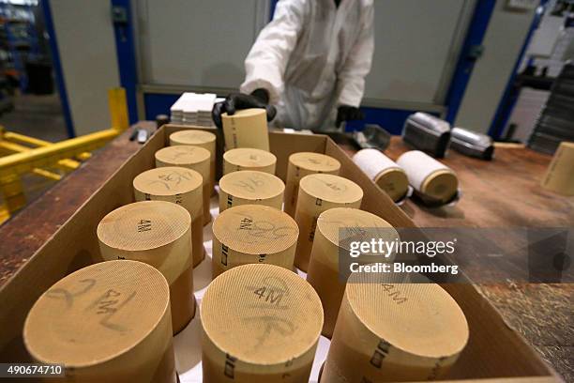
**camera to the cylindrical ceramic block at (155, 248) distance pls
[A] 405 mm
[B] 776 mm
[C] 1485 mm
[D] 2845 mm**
[A] 405 mm

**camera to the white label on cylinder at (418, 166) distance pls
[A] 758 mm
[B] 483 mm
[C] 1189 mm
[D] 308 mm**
[A] 758 mm

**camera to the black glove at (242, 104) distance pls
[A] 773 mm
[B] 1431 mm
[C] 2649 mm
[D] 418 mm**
[A] 773 mm

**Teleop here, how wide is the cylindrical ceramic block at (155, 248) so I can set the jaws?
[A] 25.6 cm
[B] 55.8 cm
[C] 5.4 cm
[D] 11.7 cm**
[D] 11.7 cm

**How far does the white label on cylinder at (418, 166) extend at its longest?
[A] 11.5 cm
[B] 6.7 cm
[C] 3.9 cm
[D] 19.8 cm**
[A] 11.5 cm

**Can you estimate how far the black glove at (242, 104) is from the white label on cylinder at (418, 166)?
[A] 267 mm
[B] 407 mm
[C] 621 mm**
[B] 407 mm

